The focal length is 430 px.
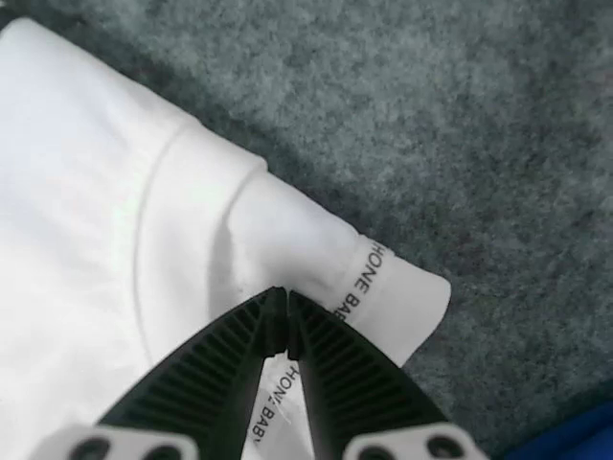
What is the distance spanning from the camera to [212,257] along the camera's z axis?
0.113 m

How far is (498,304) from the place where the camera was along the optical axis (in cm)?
13.8

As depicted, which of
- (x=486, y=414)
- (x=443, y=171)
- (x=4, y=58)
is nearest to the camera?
(x=4, y=58)

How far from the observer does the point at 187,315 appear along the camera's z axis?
0.117 meters

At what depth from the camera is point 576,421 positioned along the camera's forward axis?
0.149 meters

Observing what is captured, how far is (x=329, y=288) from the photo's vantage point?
117mm

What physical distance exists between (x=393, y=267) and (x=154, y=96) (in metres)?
0.074

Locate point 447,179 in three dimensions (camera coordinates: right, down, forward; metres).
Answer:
(0.038, -0.015, 0.125)

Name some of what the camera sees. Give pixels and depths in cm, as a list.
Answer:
- lettered sleeve cuff [383, 278]: 11.6 cm
- white shirt [87, 192]: 10.6 cm

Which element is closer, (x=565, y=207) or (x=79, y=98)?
(x=79, y=98)

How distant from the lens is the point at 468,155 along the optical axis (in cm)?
12.3

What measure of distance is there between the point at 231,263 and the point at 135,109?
0.145 ft

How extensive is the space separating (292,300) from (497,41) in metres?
0.089

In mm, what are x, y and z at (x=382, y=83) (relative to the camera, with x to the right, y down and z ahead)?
(18, -39, 116)

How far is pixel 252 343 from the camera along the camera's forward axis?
10.5 centimetres

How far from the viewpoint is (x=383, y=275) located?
116 mm

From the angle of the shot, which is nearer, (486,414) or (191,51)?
(191,51)

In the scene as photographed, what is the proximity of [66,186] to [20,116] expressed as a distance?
18 millimetres
